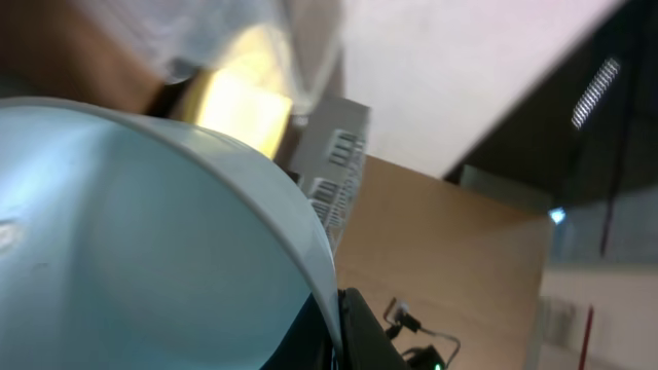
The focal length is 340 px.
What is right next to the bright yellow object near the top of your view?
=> A grey object with dark slots or markings is next to the yellow object.
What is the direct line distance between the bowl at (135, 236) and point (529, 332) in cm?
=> 127.9
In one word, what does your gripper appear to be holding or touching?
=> Bowl
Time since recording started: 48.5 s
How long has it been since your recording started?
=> It has been 48.5 seconds since the recording started.
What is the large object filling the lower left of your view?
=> It is a pale blue bowl with a smooth, curved rim.
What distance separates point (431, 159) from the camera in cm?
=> 107.5
